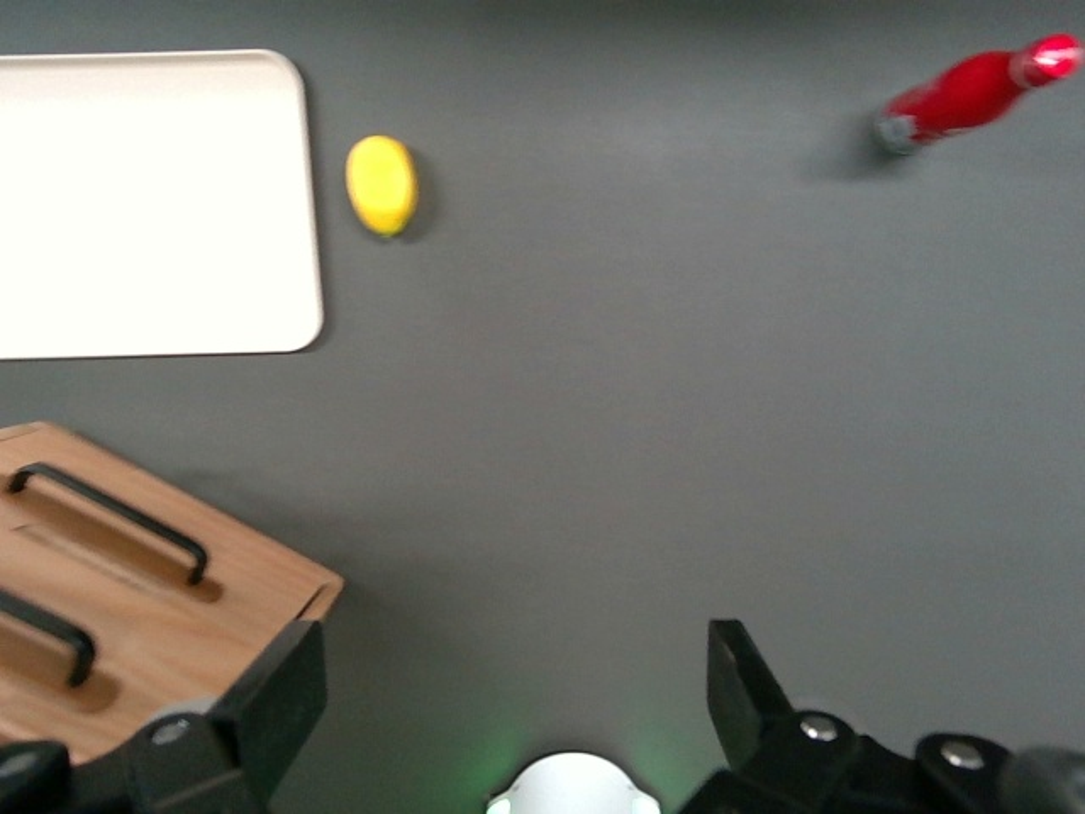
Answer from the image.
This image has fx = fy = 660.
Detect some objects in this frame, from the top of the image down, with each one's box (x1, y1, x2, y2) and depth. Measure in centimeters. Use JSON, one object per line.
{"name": "red bottle", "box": [875, 34, 1083, 154], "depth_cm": 47.4}
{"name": "white tray", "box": [0, 51, 322, 358], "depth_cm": 60.7}
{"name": "yellow lemon", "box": [346, 136, 417, 237], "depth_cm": 56.7}
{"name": "wooden drawer box", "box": [0, 424, 342, 761], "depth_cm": 49.2}

